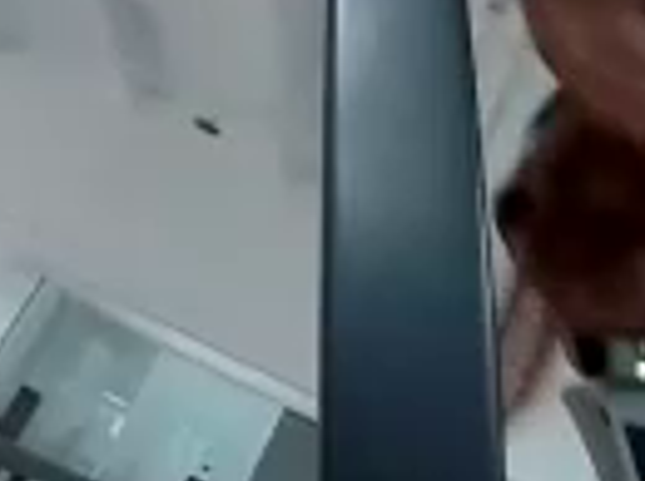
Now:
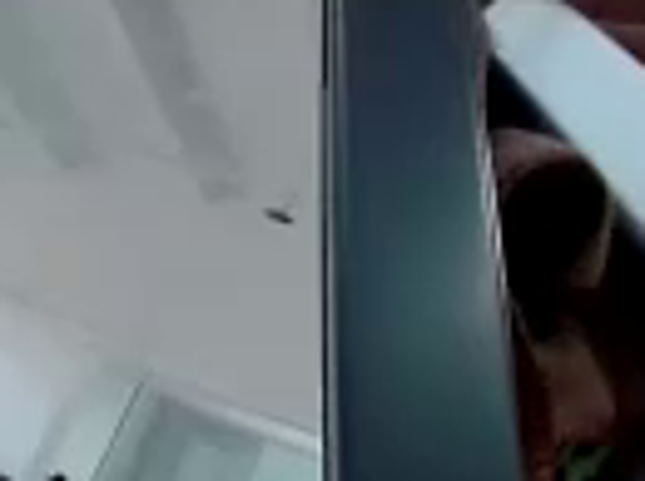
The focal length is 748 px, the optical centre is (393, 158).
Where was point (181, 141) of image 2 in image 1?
[116, 36]
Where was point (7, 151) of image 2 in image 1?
out of view
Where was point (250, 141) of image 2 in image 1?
[187, 46]
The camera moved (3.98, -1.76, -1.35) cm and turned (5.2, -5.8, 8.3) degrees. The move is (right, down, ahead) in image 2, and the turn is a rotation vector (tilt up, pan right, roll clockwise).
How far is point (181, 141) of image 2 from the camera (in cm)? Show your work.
Same point in image 1: (116, 36)
Lens distortion: too large to triangulate
Depth by eye ≈ 541.2 cm
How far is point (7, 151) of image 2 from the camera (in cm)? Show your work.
Same point in image 1: out of view, so can't triangulate
Depth by eye ≈ 620.1 cm
